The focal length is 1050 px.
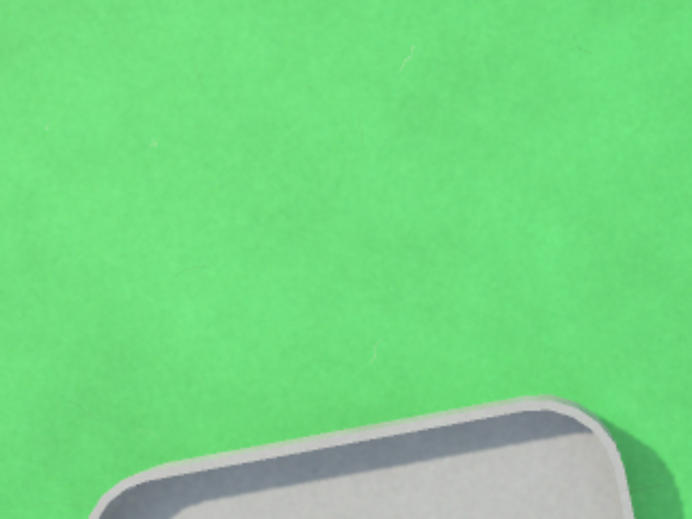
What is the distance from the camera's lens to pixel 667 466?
358mm

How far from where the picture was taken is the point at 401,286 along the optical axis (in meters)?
0.380

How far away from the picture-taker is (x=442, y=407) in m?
0.375

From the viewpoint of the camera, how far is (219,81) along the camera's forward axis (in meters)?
0.396

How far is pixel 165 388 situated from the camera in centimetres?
39.8

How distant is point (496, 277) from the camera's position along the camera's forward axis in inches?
14.65
